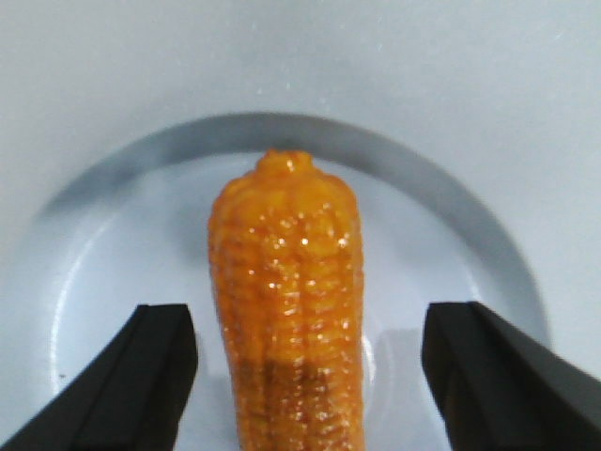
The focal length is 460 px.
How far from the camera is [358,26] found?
14.2cm

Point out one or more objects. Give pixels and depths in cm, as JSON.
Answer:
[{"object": "cob", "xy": [288, 311], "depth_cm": 11.4}]

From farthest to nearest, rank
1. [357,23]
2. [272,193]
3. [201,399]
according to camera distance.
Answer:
[201,399] → [357,23] → [272,193]

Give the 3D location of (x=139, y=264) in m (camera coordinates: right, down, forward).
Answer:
(-0.053, 0.017, 0.155)

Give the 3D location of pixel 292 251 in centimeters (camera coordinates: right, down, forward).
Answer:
(-0.1, 0.9, 11.1)

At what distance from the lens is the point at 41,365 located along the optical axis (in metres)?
0.16

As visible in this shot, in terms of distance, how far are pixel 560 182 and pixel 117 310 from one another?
15.2 centimetres

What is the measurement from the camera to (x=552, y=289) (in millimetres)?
157

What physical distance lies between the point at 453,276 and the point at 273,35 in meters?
0.10

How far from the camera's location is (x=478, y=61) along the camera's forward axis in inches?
5.64

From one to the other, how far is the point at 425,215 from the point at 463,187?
0.049ft

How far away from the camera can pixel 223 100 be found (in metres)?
0.15

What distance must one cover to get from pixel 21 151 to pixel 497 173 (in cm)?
15.4

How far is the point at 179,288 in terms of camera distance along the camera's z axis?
156 millimetres

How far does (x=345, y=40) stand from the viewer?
14.2 centimetres

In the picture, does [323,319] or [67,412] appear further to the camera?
[323,319]

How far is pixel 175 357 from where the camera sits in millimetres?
97

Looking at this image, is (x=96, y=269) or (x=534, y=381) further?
(x=96, y=269)
